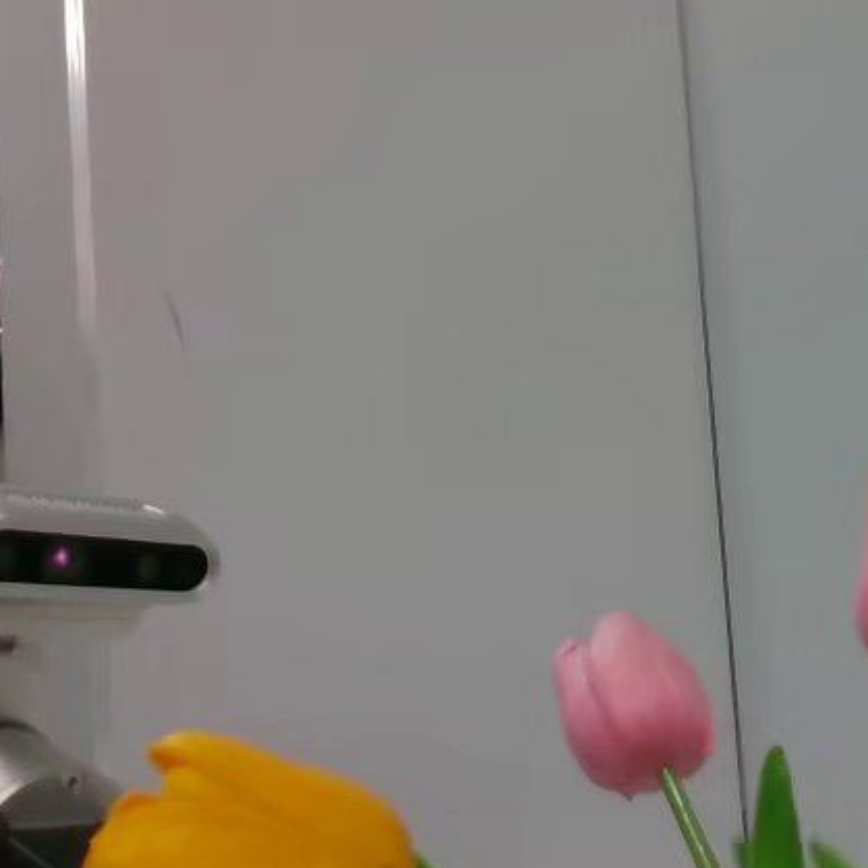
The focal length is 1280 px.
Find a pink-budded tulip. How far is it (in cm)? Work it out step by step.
Location: (634, 707)
Endpoints: (594, 633), (663, 770)
Apparent span = sqrt((663 - 594)^2 + (770 - 633)^2) = 153 px
Actual span ≈ 4.0 cm
Distance from the camera = focal length * actual span / apparent span = 1280 * 4.0 / 153 = 33.5 cm
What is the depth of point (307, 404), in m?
0.737
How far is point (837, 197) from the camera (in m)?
0.798
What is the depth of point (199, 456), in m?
0.704
